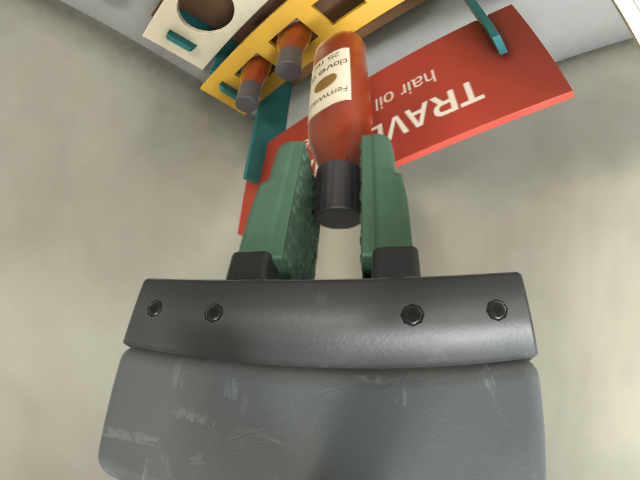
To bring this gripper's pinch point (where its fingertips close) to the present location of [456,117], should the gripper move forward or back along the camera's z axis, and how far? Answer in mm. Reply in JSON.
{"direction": "forward", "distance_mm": 22}

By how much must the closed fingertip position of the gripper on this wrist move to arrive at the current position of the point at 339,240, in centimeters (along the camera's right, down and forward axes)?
(1.8, 2.7, 30.4)

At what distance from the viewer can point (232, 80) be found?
263 mm

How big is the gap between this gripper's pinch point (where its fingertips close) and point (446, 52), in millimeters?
120

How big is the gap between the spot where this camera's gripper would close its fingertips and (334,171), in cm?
1.1

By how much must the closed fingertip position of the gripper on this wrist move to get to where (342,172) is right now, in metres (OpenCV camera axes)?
(0.000, 0.001, -0.011)

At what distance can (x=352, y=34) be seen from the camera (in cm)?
14.8

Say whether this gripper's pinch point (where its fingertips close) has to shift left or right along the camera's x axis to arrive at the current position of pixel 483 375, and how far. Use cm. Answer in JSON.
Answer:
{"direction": "right", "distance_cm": 2.2}

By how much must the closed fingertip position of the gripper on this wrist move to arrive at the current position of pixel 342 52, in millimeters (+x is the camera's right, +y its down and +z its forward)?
(3, -65, 12)

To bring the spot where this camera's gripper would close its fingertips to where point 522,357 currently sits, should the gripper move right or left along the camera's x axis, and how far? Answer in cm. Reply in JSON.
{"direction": "right", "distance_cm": 3.1}

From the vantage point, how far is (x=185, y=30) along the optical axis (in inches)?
9.12

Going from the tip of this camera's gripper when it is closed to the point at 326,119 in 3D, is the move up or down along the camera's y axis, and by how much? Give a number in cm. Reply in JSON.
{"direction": "up", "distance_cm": 2.4}

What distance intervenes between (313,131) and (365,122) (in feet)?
0.07

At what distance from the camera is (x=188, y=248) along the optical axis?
324mm

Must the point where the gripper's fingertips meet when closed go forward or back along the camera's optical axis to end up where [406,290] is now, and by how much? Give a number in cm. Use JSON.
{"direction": "back", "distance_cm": 6.3}

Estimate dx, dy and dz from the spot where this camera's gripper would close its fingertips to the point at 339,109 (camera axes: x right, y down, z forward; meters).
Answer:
(0.000, -0.027, -0.003)

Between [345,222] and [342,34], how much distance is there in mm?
105

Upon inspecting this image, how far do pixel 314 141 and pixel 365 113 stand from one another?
0.02 m

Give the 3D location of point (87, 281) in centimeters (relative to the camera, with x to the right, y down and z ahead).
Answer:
(-20.4, 3.6, 23.4)

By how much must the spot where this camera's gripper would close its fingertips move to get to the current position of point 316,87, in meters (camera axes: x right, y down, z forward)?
(-0.010, -0.046, 0.014)
